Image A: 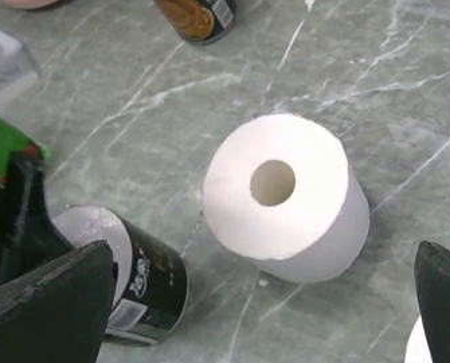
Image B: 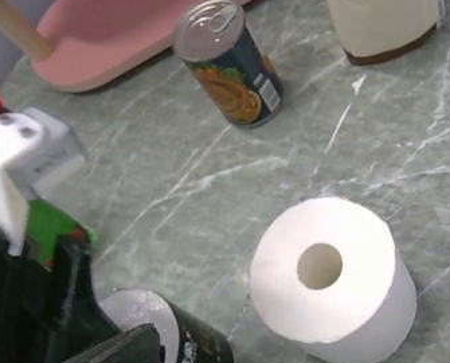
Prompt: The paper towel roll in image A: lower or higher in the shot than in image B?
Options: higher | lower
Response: higher

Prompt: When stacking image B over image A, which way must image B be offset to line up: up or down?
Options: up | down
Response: up

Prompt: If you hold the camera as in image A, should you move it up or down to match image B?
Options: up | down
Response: up

